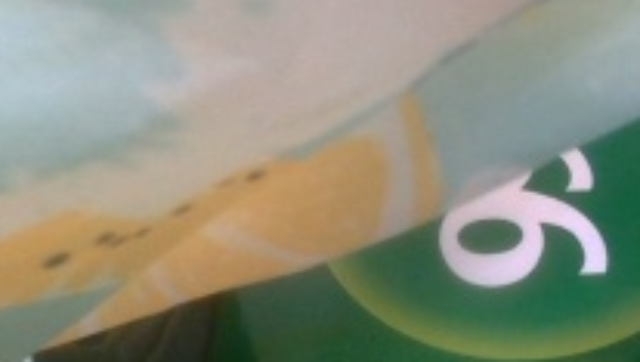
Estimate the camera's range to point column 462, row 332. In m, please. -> 0.067 m
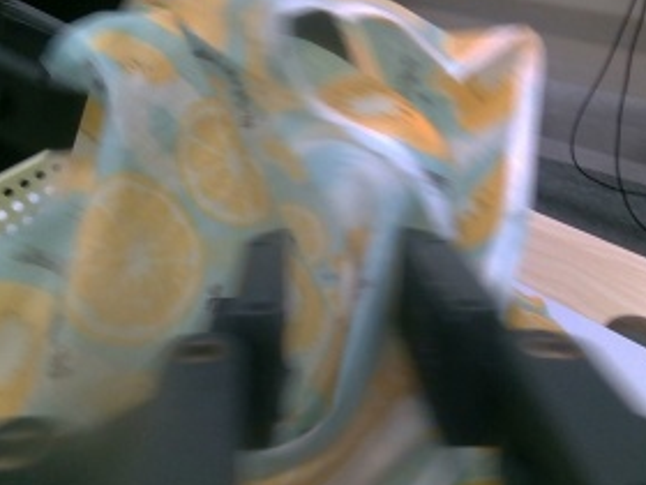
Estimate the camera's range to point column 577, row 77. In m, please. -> 1.371 m
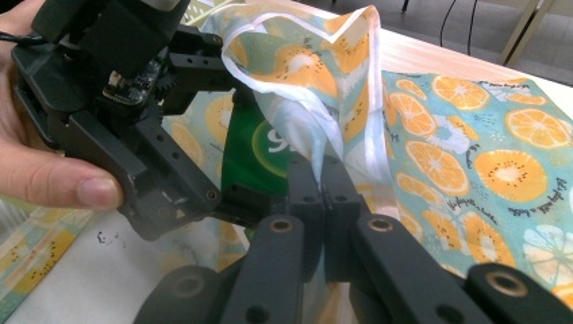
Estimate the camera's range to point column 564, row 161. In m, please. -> 0.223 m
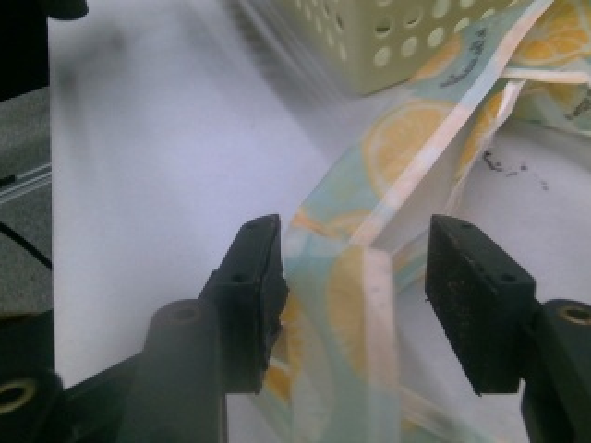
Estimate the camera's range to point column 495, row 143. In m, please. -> 0.178 m
